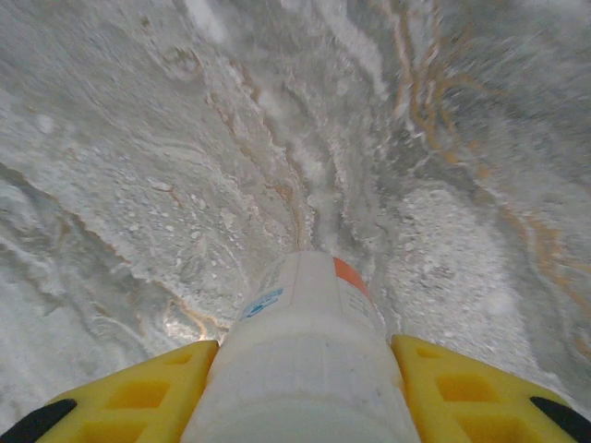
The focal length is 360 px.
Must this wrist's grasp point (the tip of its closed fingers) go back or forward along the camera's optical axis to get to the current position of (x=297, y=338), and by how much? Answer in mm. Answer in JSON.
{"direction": "back", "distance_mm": 21}

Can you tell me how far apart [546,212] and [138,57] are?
0.216 metres

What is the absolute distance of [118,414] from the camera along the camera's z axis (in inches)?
2.35

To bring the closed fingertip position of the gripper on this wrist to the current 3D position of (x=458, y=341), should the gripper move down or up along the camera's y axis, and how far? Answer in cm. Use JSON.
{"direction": "down", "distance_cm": 2.2}

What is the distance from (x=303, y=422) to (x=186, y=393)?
0.028 meters

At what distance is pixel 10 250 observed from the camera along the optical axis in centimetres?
22.5

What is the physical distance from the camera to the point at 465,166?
163 millimetres

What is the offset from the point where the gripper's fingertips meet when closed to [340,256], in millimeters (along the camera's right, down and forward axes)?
(20, -18, 86)

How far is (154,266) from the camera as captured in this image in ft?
0.666

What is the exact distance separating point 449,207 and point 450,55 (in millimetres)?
68

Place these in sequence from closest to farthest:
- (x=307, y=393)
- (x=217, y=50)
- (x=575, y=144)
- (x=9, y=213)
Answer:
(x=307, y=393)
(x=575, y=144)
(x=217, y=50)
(x=9, y=213)

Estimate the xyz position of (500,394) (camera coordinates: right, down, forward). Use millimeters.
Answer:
(39, 33, 69)

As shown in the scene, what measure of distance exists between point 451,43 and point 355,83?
4.5 centimetres

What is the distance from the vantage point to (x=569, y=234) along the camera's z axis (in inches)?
6.13

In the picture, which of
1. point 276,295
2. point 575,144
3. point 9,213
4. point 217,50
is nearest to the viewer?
point 276,295

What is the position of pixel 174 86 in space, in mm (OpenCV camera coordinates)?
(-65, -72, 190)

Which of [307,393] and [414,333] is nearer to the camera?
[307,393]

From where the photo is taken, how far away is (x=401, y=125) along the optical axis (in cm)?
16.7

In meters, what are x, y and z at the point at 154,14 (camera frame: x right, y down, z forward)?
(-0.075, -0.110, 0.189)

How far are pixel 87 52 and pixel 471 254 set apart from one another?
22.9 centimetres

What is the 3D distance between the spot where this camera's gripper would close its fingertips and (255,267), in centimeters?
9.9

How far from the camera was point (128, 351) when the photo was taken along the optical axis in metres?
0.212

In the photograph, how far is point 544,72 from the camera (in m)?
0.152

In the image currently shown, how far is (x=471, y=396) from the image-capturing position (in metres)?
0.069

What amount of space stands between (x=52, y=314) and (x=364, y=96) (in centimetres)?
22.4

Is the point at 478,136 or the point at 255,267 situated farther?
the point at 255,267
